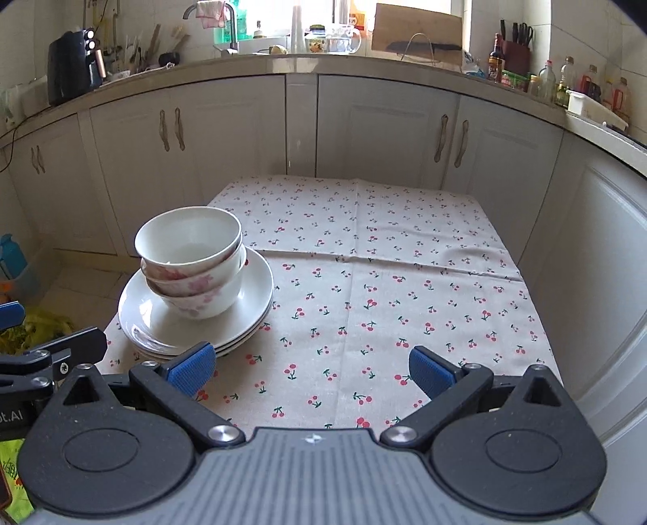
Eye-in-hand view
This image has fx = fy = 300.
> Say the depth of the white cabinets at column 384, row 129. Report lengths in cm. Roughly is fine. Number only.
74
